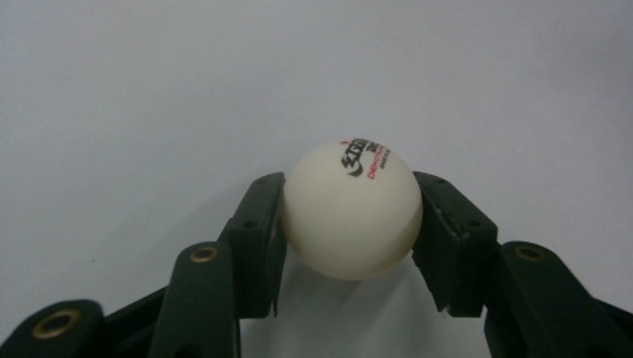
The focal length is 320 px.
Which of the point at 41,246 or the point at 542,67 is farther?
the point at 542,67

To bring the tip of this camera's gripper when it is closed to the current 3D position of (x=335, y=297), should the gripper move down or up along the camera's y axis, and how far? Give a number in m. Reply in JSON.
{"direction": "down", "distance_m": 0.033}

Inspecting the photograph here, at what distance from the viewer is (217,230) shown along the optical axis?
11.3 centimetres

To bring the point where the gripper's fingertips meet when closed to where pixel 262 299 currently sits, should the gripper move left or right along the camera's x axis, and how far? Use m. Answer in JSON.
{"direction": "left", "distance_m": 0.022}

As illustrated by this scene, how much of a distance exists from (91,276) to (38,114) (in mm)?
75

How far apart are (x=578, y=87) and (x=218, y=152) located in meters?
0.193

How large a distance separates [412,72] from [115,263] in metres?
0.154

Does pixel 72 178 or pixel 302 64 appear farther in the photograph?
pixel 302 64

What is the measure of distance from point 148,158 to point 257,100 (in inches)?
2.03

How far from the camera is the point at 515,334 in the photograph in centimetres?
6.0

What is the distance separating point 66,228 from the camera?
0.354 feet

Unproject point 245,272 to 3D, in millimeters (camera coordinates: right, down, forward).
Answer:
(-15, 20, 69)

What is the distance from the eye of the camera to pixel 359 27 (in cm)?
18.0

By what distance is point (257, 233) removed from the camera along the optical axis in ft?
0.217

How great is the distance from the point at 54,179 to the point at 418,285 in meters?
0.135

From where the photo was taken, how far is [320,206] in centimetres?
6.8

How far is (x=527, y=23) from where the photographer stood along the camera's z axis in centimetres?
20.2

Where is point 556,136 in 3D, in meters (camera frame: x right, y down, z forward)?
(0.116, -0.020, 0.155)

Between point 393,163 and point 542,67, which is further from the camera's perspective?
point 542,67

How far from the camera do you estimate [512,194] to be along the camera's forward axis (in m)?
0.135

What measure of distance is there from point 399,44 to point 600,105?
111mm

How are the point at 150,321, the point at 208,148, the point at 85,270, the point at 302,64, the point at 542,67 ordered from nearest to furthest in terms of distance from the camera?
1. the point at 150,321
2. the point at 85,270
3. the point at 208,148
4. the point at 302,64
5. the point at 542,67

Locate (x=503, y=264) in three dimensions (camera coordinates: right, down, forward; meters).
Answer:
(0.036, 0.017, 0.061)

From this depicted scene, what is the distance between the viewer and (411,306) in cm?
10.7

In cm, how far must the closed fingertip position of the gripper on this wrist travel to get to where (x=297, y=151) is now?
3.3

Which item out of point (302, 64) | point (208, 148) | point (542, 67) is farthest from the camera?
point (542, 67)

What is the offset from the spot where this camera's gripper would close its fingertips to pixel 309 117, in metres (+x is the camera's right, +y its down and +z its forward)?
(-0.013, -0.034, 0.031)
